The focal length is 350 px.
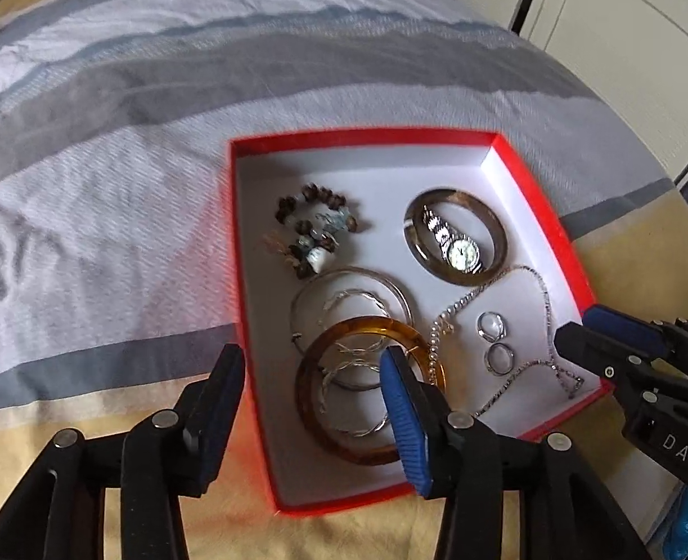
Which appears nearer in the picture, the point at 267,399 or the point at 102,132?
the point at 267,399

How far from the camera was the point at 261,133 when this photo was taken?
9.61 inches

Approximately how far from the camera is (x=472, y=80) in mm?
350

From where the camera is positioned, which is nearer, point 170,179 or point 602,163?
point 170,179

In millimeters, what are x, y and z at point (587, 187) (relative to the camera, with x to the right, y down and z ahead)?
(257, -91, 288)

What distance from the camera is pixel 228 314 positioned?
178 mm

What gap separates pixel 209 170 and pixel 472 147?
0.655 feet

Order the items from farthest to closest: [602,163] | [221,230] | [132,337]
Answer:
[602,163] → [221,230] → [132,337]

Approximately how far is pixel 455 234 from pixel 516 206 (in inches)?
2.59

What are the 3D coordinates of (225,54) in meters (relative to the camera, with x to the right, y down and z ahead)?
(-0.124, -0.245, 0.304)

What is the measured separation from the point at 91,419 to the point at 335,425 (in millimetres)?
125

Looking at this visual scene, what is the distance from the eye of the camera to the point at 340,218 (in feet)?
0.71

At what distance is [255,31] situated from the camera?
345 millimetres

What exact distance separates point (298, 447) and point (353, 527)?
0.157 ft

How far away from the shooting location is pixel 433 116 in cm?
28.5

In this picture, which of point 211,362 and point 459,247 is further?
point 459,247

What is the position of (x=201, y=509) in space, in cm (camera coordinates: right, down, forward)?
(-6.2, 10.6, 12.4)

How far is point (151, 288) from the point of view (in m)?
0.17

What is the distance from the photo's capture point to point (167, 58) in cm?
29.1

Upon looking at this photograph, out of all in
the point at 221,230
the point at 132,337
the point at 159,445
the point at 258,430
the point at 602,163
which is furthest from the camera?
the point at 602,163

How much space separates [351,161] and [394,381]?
17.5 centimetres

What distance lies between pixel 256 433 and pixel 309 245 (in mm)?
111

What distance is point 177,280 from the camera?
179 millimetres
